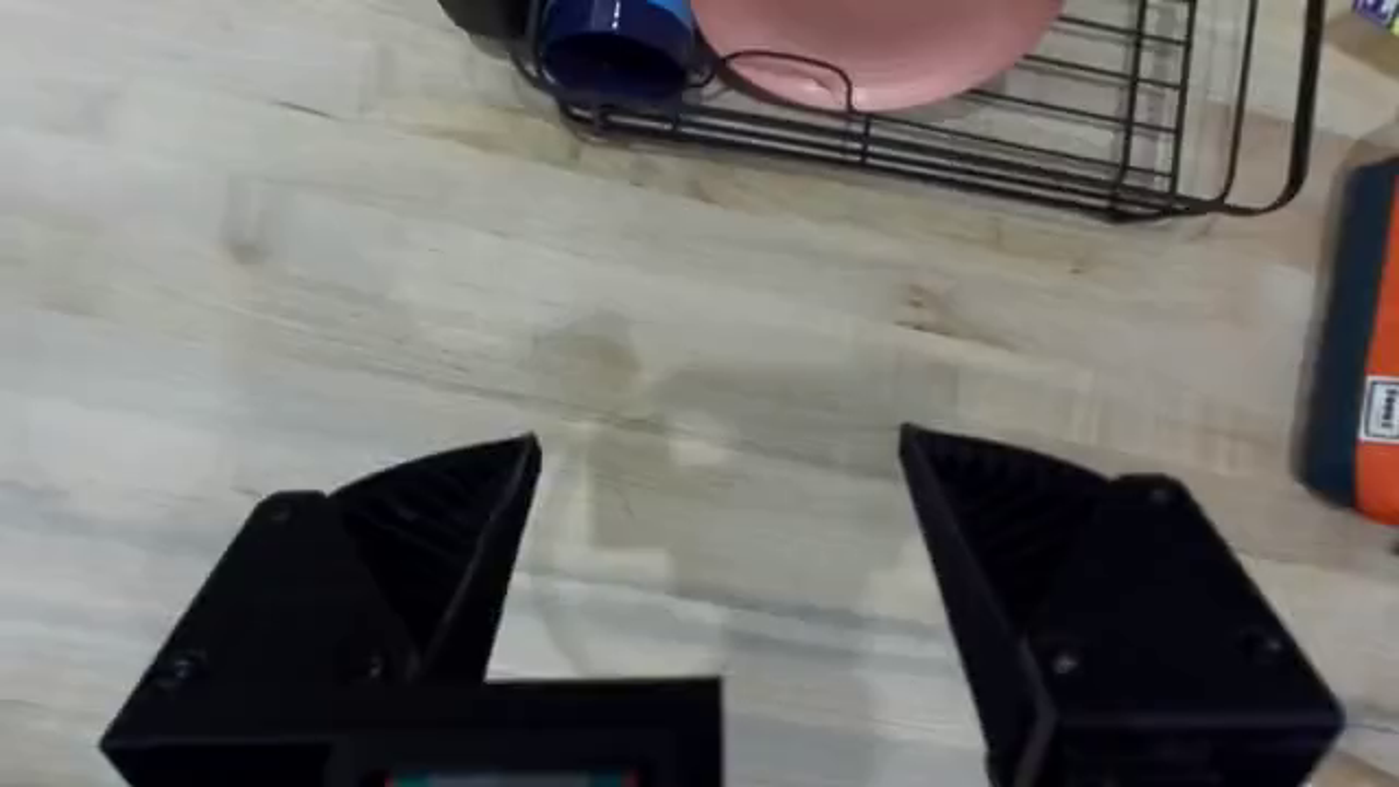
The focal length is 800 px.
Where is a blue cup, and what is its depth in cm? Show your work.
Location: (624, 66)
Edge pixels: (541, 49), (694, 49)
Size in pixels = 694 - 541 = 153 px
Physical size ≈ 7.5 cm
Depth = focal length * physical size / size in pixels = 800 * 7.5 / 153 = 39.2 cm
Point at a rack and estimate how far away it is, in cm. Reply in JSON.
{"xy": [1100, 134], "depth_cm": 48.0}
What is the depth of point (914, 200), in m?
0.467
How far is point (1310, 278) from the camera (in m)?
0.488
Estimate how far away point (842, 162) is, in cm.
46.1
